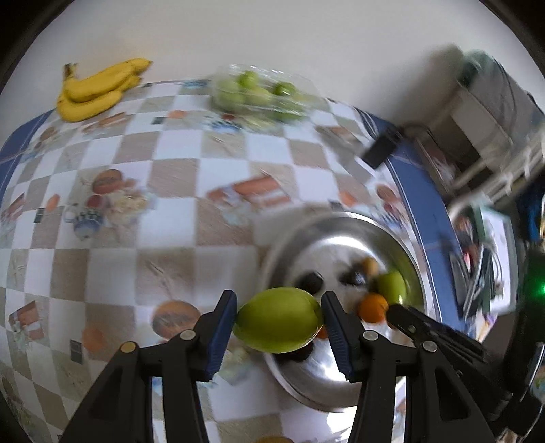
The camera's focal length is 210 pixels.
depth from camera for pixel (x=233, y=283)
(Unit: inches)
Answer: 8.0 inches
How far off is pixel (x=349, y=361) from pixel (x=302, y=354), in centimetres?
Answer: 12.3 centimetres
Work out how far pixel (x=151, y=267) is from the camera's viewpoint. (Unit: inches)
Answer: 7.2 inches
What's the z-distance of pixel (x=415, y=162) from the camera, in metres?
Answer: 0.435 metres
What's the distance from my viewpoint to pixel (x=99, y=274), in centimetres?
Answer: 16.1 centimetres
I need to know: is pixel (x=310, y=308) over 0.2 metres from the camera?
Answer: no
